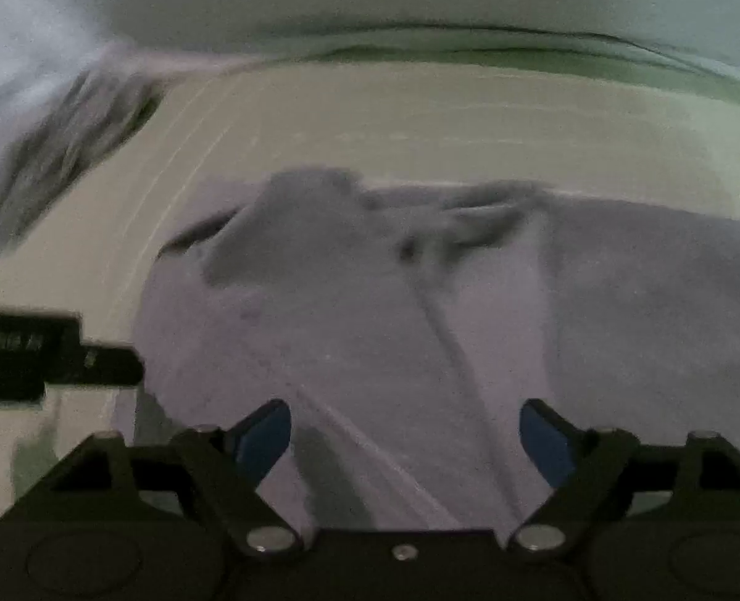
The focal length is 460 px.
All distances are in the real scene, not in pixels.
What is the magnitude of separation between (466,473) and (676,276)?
13.8cm

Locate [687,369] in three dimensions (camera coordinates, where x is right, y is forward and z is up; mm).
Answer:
(135, 161, -30)

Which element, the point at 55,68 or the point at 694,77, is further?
the point at 55,68

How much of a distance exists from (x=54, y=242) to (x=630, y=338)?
0.40 m

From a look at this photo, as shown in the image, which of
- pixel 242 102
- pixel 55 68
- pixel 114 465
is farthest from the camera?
pixel 55 68

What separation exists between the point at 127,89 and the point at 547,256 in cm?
41.6

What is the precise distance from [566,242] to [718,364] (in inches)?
3.63

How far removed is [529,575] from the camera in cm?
4.8

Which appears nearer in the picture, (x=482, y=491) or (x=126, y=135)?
(x=482, y=491)

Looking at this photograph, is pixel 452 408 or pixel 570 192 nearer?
pixel 452 408

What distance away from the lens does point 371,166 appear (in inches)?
11.03

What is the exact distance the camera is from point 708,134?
0.25m

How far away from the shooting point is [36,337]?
0.13 m

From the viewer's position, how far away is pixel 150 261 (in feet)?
0.88

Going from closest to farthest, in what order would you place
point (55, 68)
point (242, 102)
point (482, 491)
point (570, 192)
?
point (482, 491)
point (570, 192)
point (242, 102)
point (55, 68)

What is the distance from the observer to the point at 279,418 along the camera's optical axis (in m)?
0.12

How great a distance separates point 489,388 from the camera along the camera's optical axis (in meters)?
0.17

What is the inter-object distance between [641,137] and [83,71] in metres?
0.62

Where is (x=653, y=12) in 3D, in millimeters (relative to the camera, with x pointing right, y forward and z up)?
(221, 262, 232)

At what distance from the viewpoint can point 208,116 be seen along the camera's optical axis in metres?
0.37

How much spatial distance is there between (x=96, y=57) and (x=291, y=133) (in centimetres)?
35.5

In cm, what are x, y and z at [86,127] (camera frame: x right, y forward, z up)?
(-28.9, 37.6, 17.1)

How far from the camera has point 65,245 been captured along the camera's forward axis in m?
0.30
